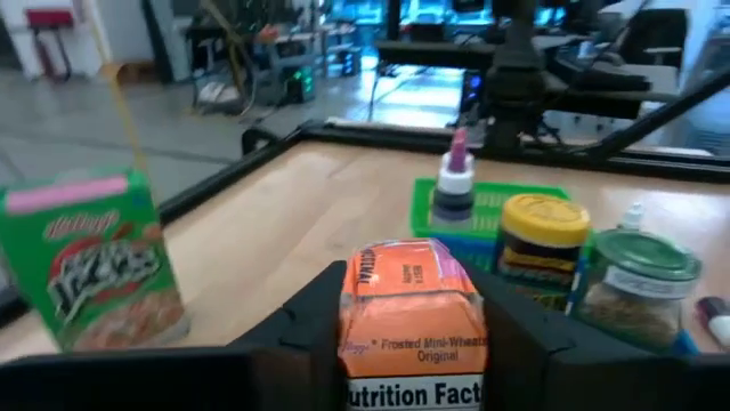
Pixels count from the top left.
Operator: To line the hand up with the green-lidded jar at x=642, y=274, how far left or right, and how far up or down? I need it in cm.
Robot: Adjust 11.5 cm right and 2.9 cm down.
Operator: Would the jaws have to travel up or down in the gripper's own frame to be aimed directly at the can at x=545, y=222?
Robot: Move the gripper down.
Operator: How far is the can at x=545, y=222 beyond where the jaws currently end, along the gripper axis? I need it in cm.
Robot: I'd say 9.4 cm.
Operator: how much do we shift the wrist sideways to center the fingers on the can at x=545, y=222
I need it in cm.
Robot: My estimate is 8.8 cm right.
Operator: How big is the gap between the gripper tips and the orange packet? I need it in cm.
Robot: It's 3.8 cm.
